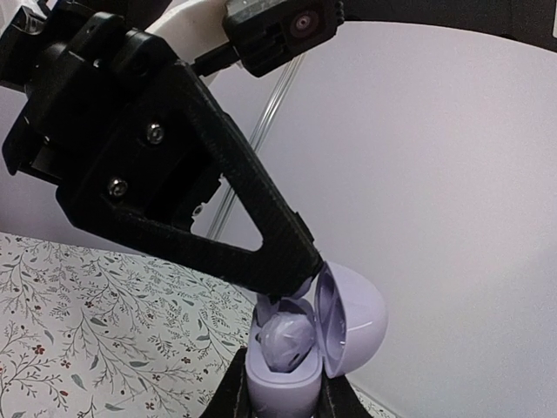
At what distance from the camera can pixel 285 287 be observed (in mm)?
80

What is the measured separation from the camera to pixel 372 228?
67.5cm

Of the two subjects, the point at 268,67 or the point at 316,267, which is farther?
the point at 268,67

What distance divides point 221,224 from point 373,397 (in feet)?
2.301

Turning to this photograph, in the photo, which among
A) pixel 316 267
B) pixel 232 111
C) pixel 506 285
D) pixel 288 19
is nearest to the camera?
pixel 316 267

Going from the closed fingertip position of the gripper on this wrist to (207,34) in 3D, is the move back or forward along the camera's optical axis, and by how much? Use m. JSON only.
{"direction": "forward", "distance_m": 0.017}

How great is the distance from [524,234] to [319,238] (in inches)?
19.43

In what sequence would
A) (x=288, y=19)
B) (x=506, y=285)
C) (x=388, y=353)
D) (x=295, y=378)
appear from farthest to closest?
1. (x=388, y=353)
2. (x=506, y=285)
3. (x=288, y=19)
4. (x=295, y=378)

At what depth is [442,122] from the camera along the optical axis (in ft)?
2.019

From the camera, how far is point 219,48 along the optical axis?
0.374ft

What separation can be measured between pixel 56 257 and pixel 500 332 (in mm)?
946

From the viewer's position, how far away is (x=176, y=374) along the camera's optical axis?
0.407 metres

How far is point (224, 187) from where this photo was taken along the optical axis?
3.182ft

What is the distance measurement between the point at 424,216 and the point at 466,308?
22.4 cm

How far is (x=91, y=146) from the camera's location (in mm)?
82

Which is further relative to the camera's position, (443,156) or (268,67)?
(443,156)

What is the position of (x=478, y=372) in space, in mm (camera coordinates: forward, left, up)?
(451, -410, -339)

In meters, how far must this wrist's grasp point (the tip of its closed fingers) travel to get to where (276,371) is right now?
0.033

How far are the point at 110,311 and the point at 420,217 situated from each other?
0.666 m

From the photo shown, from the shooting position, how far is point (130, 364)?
1.226ft

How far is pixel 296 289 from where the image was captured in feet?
0.263

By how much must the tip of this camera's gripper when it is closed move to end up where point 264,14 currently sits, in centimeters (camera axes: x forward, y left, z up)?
(0.7, 0.7, 12.8)

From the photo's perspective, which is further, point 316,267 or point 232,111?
point 232,111

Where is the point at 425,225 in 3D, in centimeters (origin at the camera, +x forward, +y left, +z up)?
(60.1, -32.1, -4.0)

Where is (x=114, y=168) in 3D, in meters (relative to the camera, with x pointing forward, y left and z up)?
(0.083, 0.052, 0.012)

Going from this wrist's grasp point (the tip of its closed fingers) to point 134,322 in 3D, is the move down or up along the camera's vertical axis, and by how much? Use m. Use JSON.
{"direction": "down", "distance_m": 0.161}

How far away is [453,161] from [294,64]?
0.618 metres
